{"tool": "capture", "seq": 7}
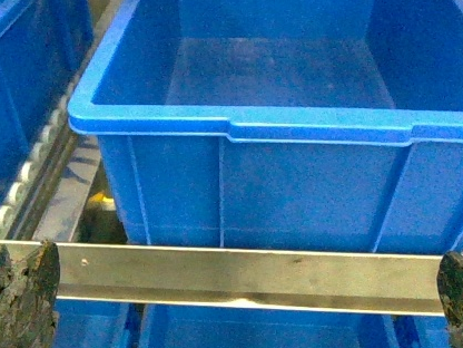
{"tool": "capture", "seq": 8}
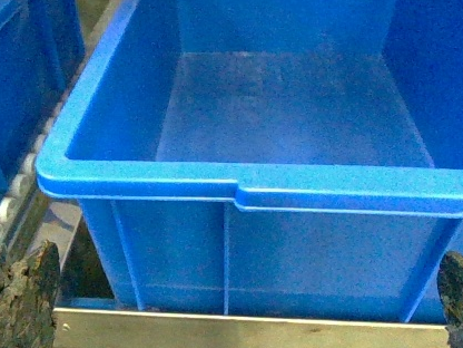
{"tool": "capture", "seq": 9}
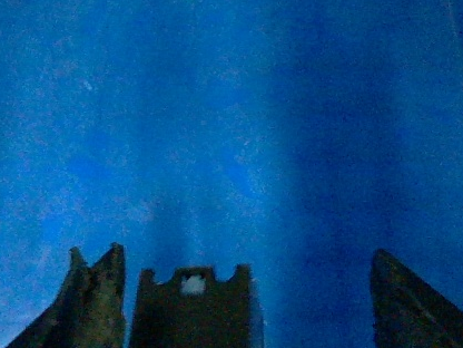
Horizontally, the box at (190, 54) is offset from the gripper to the left.
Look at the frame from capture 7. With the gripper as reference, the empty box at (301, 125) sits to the right.
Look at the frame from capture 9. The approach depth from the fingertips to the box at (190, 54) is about 17.0 centimetres.
